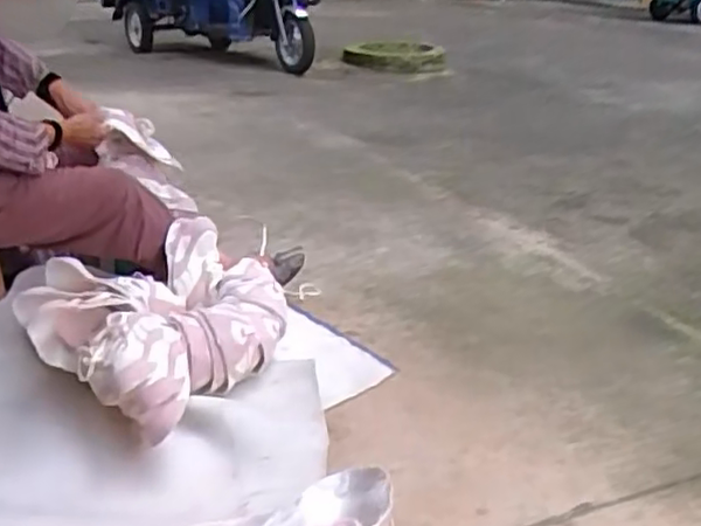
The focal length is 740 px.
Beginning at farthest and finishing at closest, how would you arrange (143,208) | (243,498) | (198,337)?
(143,208) > (198,337) > (243,498)

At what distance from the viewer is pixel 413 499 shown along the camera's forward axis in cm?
116.3

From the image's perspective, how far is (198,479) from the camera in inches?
47.56

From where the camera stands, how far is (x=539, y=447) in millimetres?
1329

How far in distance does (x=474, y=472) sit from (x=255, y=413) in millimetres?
392

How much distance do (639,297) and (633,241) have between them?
421mm

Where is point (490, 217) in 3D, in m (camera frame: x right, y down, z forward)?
(0.464, -0.149, 2.466)

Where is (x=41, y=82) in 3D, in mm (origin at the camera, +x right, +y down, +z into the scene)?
(-669, -391, 1617)

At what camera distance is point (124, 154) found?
159.5cm

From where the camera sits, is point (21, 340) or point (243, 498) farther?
point (21, 340)

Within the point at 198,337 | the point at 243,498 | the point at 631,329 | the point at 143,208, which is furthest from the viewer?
the point at 631,329

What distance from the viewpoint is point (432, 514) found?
3.712ft

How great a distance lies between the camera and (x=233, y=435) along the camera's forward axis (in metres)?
1.25

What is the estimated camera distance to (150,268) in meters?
1.57

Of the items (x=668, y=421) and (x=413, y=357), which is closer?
(x=668, y=421)

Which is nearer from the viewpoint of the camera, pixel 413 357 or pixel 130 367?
pixel 130 367

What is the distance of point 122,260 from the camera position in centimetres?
153.7

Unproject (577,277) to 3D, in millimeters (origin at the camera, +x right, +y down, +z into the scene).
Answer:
(631, 41, 2058)

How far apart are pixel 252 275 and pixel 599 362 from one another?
773mm

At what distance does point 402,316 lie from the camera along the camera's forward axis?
1.74 metres

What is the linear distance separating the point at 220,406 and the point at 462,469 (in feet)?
1.42

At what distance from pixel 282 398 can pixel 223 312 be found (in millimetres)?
203

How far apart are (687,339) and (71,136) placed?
1.46m
